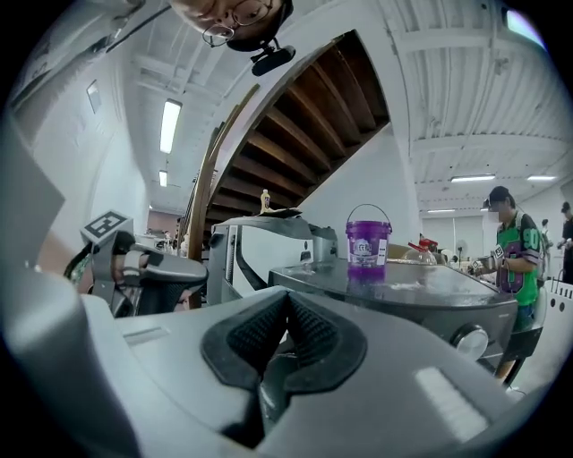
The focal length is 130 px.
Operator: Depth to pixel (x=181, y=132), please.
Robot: 1.66 m.
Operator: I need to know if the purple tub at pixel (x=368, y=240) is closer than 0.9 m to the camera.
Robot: Yes.
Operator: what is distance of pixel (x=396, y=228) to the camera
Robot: 1.29 m.
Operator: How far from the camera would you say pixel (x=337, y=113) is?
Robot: 1.11 m.
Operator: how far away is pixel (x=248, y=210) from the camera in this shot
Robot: 1.79 m.
